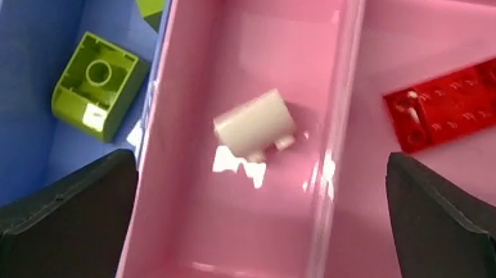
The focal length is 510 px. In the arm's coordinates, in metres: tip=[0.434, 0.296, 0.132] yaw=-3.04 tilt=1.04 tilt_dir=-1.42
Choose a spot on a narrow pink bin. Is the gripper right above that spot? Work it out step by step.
Narrow pink bin: pixel (267, 218)
Going straight down, the gripper lands at: (285, 171)
Gap right in the picture ≈ -0.009 m
Gap up in the picture ≈ -0.024 m
Picture right, in the arm's axes = (cos(yaw), sin(yaw)) = (cos(-3.04), sin(-3.04)) = (-0.995, -0.101)
Picture up, in the arm's axes = (-sin(yaw), cos(yaw)) = (0.101, -0.995)
Move = gap right × picture right + gap up × picture up = -0.009 × (-0.995, -0.101) + (-0.024) × (0.101, -0.995) = (0.007, 0.025) m
Goal = tip + move = (0.434, 0.296) + (0.007, 0.025) = (0.441, 0.321) m
Distance to move = √(0.007² + 0.025²) = 0.026 m
Lined up (within 0.02 m)? 0.026 ≥ 0.02, so no
